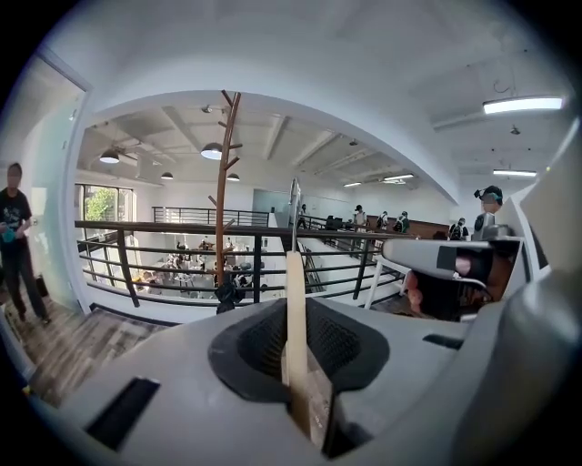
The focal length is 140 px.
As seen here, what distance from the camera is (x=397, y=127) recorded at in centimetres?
143.3

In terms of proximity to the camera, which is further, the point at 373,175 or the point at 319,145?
the point at 373,175

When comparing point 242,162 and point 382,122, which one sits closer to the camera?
point 382,122

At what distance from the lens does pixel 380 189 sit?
20.678ft

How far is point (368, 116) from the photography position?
4.126 feet

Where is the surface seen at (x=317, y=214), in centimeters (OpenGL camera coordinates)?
(140.7, 97.6, -755.0)

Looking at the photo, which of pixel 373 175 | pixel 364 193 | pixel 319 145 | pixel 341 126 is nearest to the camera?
pixel 341 126

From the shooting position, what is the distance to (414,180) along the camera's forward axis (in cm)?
465.5

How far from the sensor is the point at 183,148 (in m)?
4.22

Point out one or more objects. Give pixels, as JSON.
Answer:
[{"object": "metal hook", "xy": [296, 210]}]

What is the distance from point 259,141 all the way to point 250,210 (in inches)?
130.18

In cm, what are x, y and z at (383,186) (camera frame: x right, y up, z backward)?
(465.6, 235.0, -614.2)

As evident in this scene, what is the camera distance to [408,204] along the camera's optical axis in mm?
5077

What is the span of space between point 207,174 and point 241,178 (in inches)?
64.96

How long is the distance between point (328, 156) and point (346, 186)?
2.73 meters

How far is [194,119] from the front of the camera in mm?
2795

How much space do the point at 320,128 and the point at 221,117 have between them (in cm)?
295.7

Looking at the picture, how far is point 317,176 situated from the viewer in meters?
7.15
